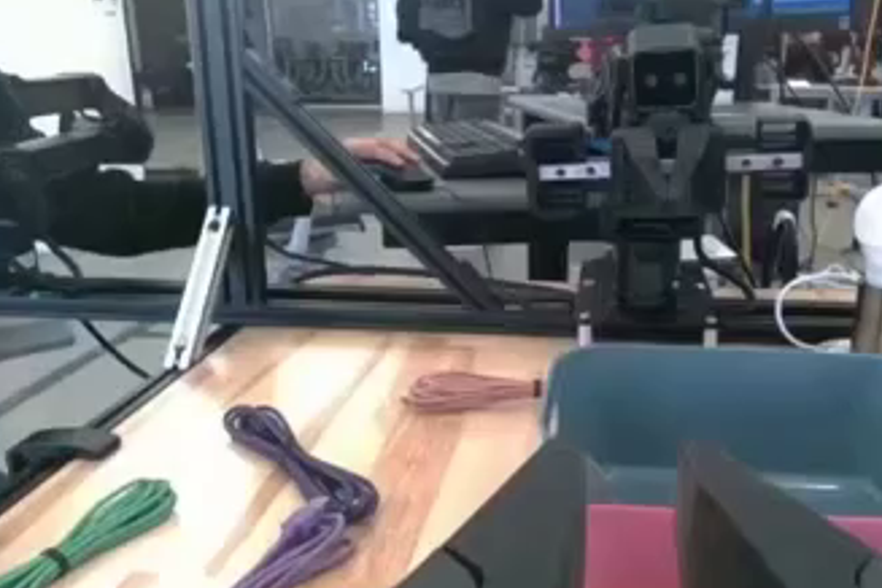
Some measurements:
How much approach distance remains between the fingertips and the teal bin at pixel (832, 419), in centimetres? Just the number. 35.1
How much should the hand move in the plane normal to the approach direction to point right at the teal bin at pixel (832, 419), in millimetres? right: 149, then down: 171
